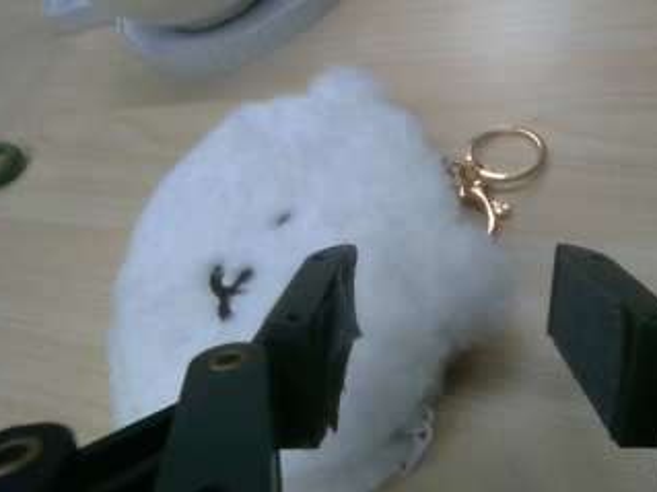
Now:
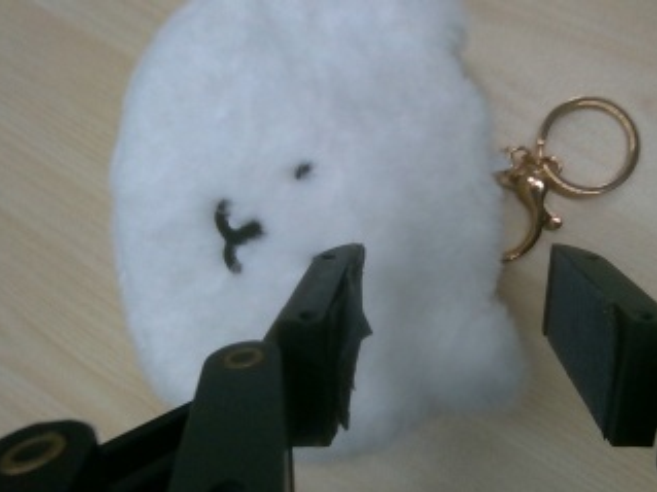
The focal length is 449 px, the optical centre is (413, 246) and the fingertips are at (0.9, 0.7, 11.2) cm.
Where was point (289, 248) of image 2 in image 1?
[277, 278]
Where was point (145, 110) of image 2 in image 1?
[151, 221]
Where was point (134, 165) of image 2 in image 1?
[138, 260]
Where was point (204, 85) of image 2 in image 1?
[201, 186]
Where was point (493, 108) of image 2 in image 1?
[427, 132]
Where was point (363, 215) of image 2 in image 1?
[341, 228]
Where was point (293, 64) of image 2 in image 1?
[267, 147]
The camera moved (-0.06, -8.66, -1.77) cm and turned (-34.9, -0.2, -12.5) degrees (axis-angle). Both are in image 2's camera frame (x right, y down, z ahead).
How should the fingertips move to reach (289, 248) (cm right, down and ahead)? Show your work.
Match in image 1: (277, 278)
Lens distortion: small
With the camera's turn undone = (277, 278) rotated by (34.9, 0.2, 12.5) degrees = (284, -59)
Parallax in y = -59 - 248 = -307 px
Pixels from centre = -59 - 246 = -305 px
Depth = (focal length * move down - pixels from centre * move ahead) / parallax = (449 * (-8.66) - (-305) * (-1.77)) / (-307) = (-3888.34 - 539.85) / (-307) = -4428.19 / (-307) = 14.4 cm
Right of the camera = (x - centre x) * depth / focal length = (289 - 413) * 14.4 / 449 = -4.0 cm
Down from the camera = (y - centre y) * depth / focal length = (248 - 246) * 14.4 / 449 = 0.1 cm
From the fingertips = (right, down, depth) - fingertips = (-4.0, 0.1, 14.4) - (0.9, 0.7, 11.2) = (-4.9, -0.6, 3.2) cm
If I closed now, would that point be between the fingertips? no
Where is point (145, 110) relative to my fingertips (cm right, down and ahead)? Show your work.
Match in image 1: (151, 221)
Lens distortion: small
With the camera's turn undone = (151, 221) rotated by (34.9, 0.2, 12.5) degrees = (120, -189)
Parallax in y = -189 - 110 = -299 px
Pixels from centre = -189 - 246 = -435 px
Depth = (focal length * move down - pixels from centre * move ahead) / parallax = (449 * (-8.66) - (-435) * (-1.77)) / (-299) = (-3888.34 - 769.95) / (-299) = -4658.29 / (-299) = 15.6 cm
Right of the camera = (x - centre x) * depth / focal length = (145 - 413) * 15.6 / 449 = -9.3 cm
Down from the camera = (y - centre y) * depth / focal length = (110 - 246) * 15.6 / 449 = -4.7 cm
From the fingertips = (right, down, depth) - fingertips = (-9.3, -4.7, 15.6) - (0.9, 0.7, 11.2) = (-10.2, -5.4, 4.4) cm
If I closed now, would that point be between the fingertips? no
